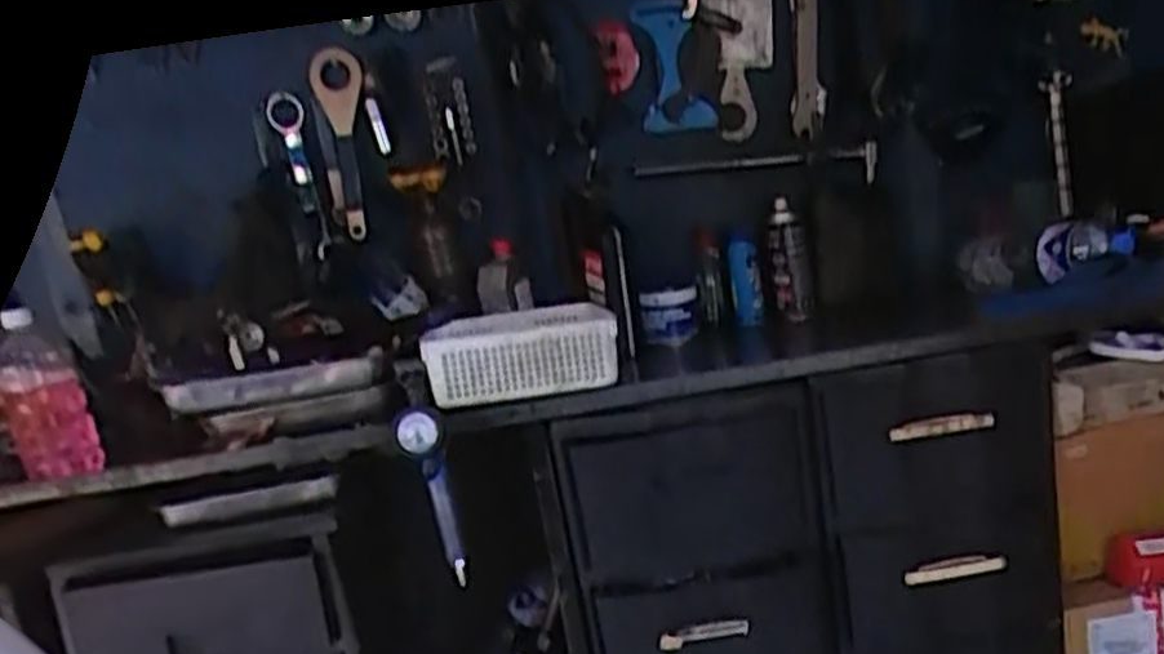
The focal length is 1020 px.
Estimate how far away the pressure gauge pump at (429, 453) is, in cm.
122.8
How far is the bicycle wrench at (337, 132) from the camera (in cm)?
153.6
